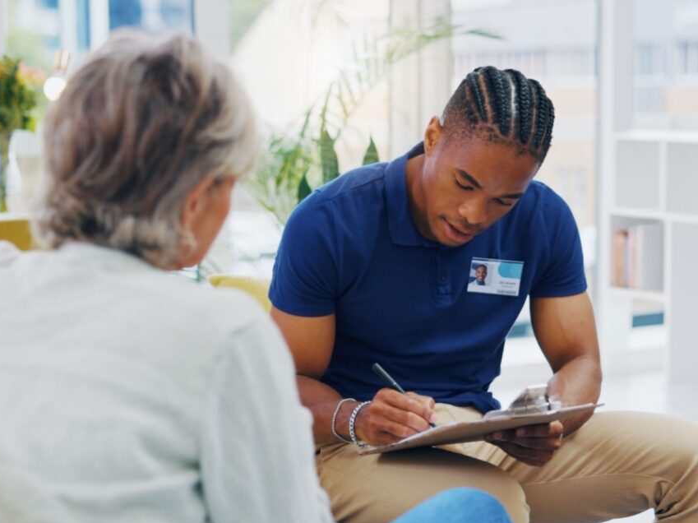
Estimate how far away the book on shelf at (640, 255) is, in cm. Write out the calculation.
Edges: (636, 222), (636, 289)
Real size ≈ 30.7 cm
Size in pixels = 289 − 222 = 67 px
Focal length ≈ 1060 px
Depth = focal length × real size ÷ size in pixels = 1060 × 30.7 ÷ 67 = 485.7 cm
